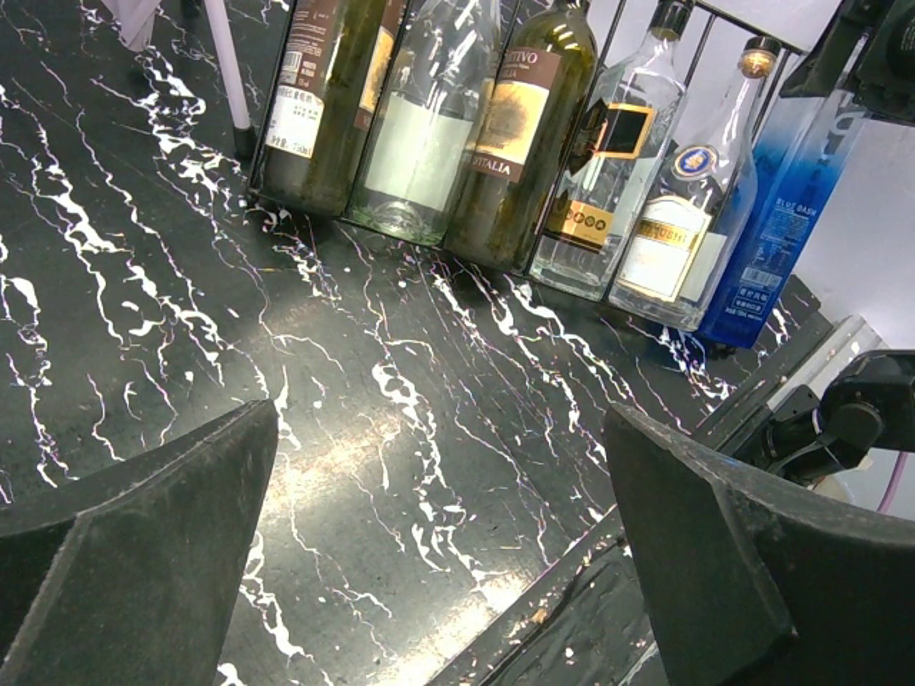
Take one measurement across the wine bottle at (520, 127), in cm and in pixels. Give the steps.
Real span ≈ 7.0 cm
Endpoints: (487, 116), (567, 143)
Span in pixels = √((567 − 487)² + (143 − 116)²) = 84 px
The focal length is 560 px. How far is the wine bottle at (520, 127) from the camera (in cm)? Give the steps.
Distance from the camera = focal length × real span / span in pixels = 560 × 7.0 / 84 = 46.7 cm
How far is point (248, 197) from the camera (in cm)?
47.3
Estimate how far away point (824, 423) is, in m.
0.483
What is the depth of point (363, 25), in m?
0.404
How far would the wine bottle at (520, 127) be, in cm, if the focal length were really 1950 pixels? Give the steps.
Distance from the camera = focal length × real span / span in pixels = 1950 × 7.0 / 84 = 162.5 cm
